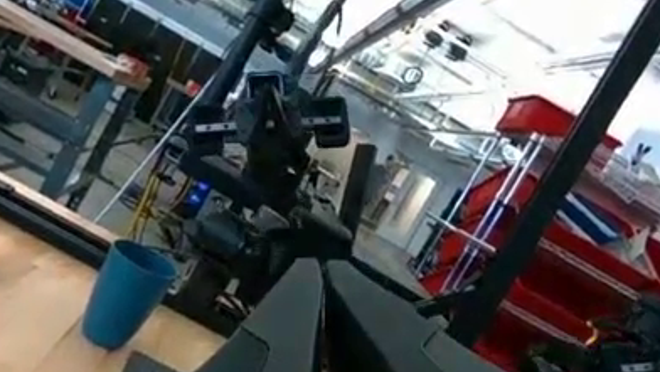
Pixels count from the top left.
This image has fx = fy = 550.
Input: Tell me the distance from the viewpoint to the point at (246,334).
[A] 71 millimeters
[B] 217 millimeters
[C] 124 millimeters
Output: A
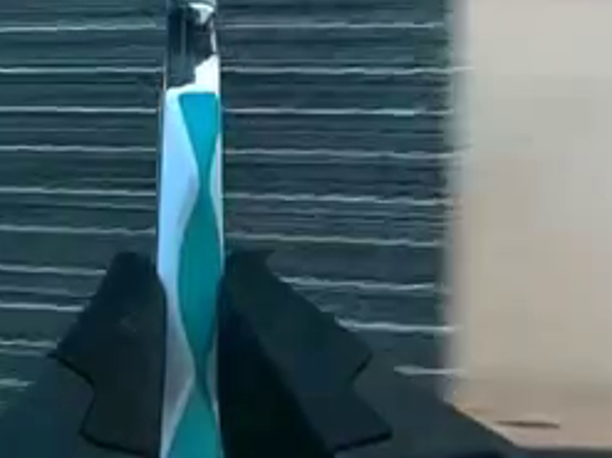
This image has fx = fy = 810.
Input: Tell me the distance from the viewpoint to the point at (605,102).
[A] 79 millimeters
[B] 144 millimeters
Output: B
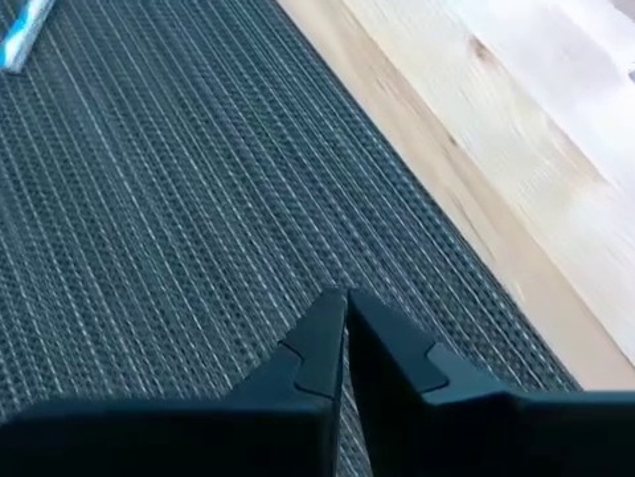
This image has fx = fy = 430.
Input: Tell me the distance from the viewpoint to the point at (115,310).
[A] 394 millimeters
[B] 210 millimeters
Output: B
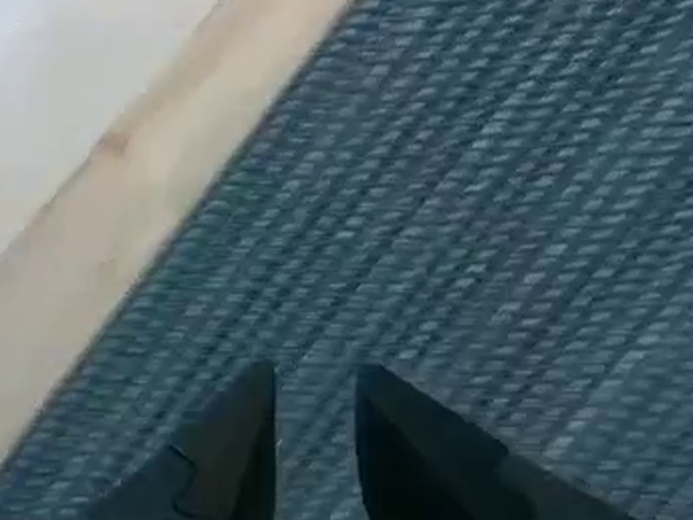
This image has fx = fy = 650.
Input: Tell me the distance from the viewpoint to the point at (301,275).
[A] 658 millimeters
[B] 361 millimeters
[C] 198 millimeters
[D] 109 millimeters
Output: C
